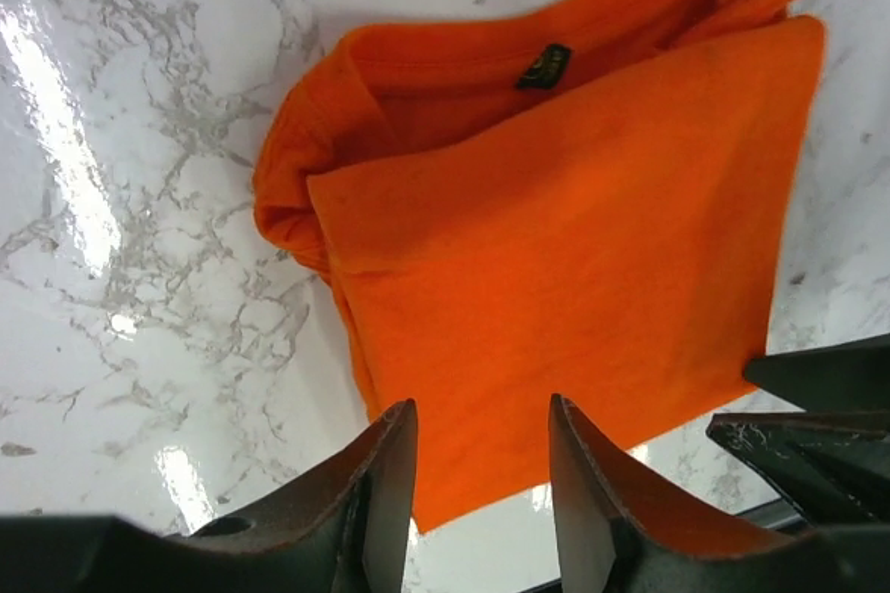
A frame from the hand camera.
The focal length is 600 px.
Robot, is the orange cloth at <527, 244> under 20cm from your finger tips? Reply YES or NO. YES
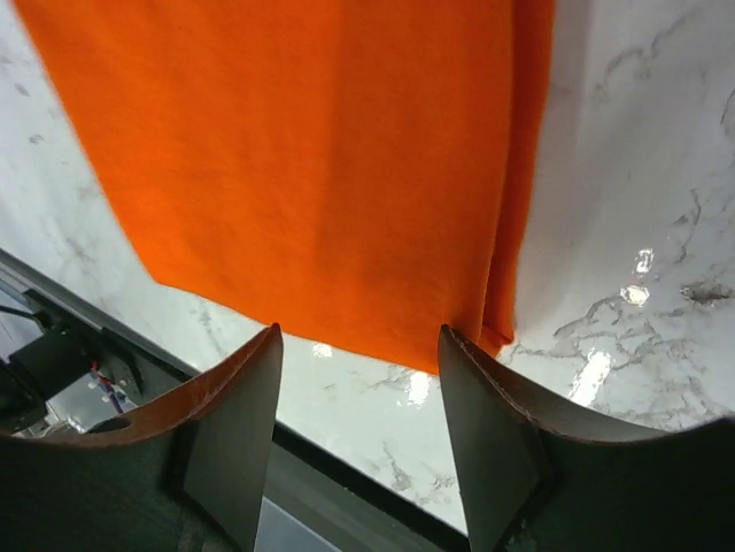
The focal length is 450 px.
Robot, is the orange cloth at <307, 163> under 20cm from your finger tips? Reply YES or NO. YES
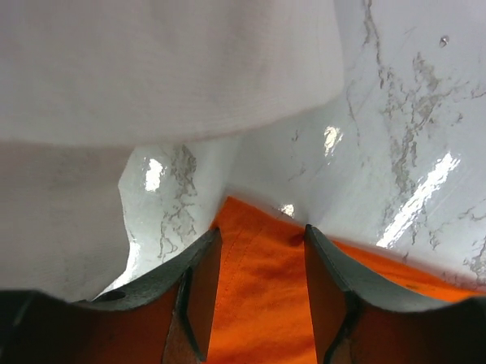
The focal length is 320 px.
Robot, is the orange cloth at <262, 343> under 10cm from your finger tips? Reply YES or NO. YES
